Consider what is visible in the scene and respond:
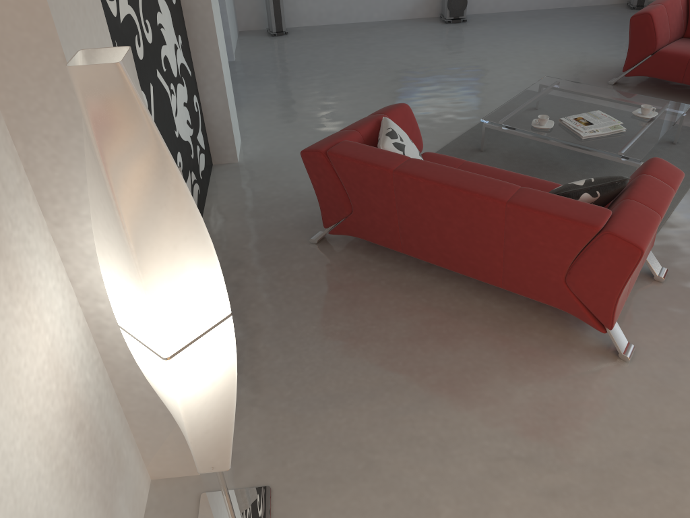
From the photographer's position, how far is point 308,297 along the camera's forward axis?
334cm

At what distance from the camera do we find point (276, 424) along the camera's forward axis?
265cm

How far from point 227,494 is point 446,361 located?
1.23 meters

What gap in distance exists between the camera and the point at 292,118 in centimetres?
536

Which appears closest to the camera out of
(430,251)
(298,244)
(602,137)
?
(430,251)

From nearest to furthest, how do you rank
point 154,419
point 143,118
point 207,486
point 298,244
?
point 143,118 < point 154,419 < point 207,486 < point 298,244

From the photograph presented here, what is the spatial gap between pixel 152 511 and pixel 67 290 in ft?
3.43

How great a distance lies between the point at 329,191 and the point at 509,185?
103 centimetres

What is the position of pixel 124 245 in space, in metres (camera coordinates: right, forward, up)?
(-0.50, 1.36, 0.03)

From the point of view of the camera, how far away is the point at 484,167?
364 centimetres

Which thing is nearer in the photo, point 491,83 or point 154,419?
point 154,419

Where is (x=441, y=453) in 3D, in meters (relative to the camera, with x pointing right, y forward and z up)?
(0.40, 2.49, -0.81)

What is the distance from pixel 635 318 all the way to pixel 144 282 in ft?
8.56

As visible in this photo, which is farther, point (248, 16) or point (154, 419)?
point (248, 16)

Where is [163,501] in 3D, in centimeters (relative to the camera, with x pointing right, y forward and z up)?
(-72, 237, -96)

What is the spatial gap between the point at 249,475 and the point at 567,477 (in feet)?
4.20

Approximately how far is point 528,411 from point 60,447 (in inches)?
74.3

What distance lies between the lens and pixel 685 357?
9.37 ft

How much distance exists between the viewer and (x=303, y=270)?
355cm

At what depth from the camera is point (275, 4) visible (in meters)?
7.22

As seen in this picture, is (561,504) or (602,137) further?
(602,137)

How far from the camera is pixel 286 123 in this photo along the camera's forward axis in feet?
17.3

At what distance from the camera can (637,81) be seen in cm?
569
